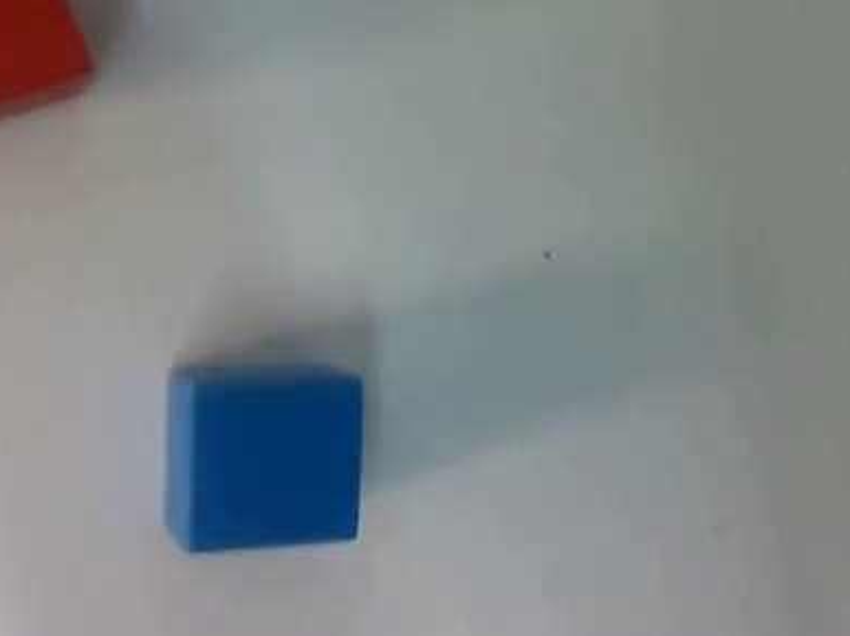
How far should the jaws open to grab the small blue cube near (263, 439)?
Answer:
3.3 cm
